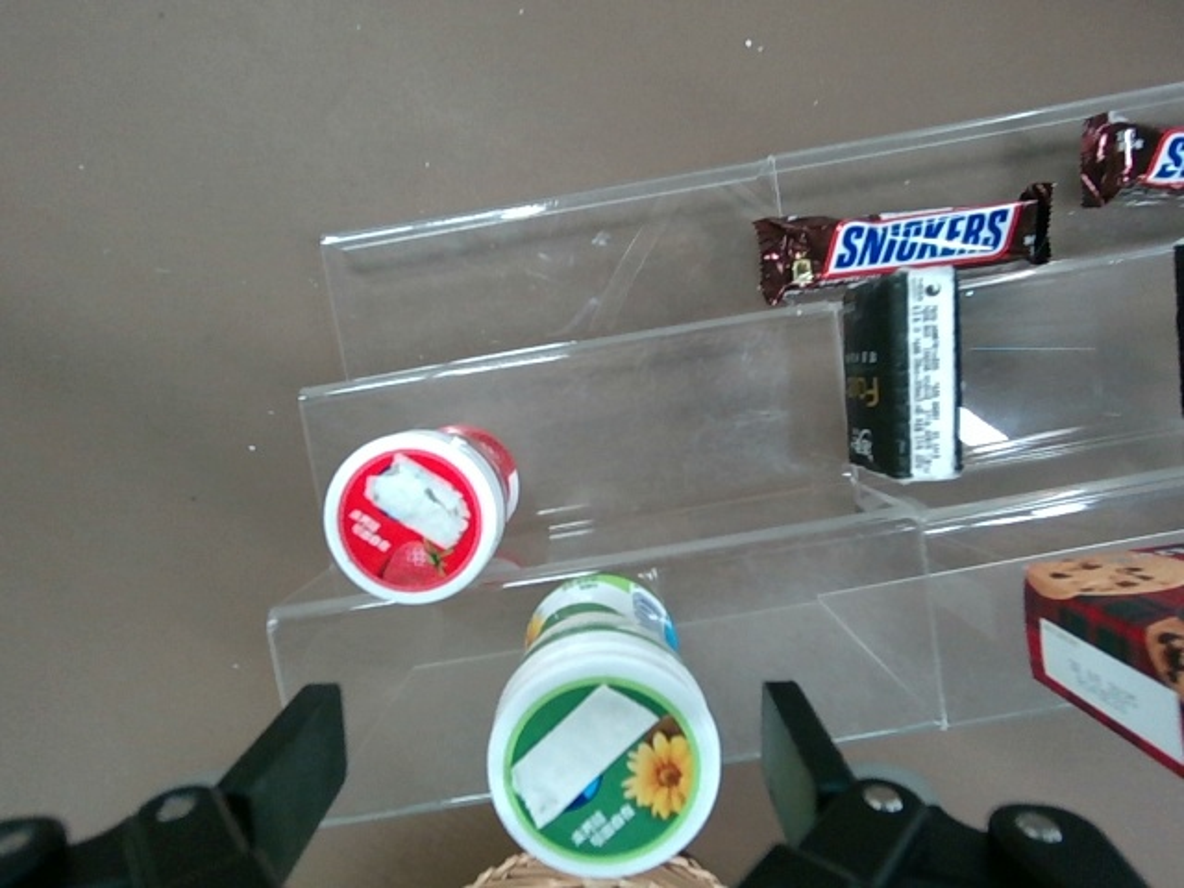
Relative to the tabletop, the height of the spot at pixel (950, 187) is 0.0 cm.
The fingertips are 24.1 cm off the tabletop.
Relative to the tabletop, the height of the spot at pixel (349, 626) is 14.6 cm.
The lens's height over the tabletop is 39.2 cm.
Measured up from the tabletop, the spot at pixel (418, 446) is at 17.1 cm.
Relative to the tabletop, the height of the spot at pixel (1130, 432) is 3.5 cm.
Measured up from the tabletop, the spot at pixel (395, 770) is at 14.7 cm.
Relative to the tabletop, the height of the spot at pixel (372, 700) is 14.1 cm.
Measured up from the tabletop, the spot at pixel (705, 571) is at 14.5 cm.
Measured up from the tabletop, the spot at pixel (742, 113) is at 0.0 cm.
